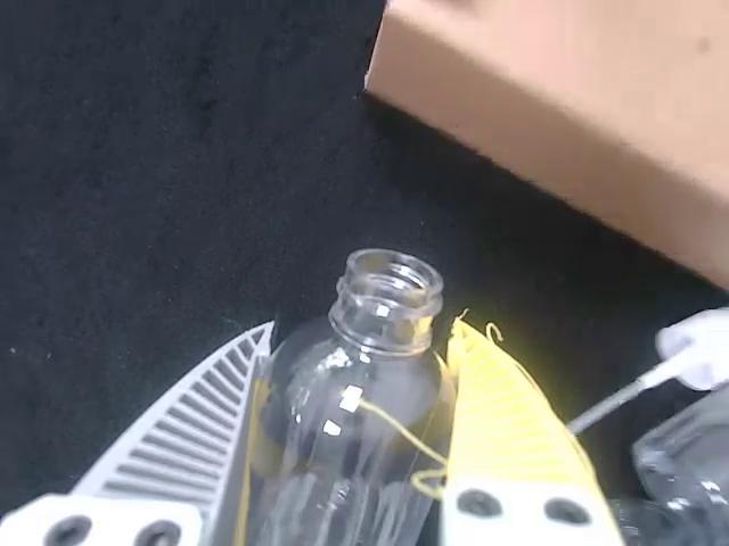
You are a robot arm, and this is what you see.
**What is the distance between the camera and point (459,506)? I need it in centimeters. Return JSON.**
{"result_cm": 7.6}

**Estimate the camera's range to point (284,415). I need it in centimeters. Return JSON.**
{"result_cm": 10.9}

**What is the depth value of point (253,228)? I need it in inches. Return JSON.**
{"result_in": 6.8}

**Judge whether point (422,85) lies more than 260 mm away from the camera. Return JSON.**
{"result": false}

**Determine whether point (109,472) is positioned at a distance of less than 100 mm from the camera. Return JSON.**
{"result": true}

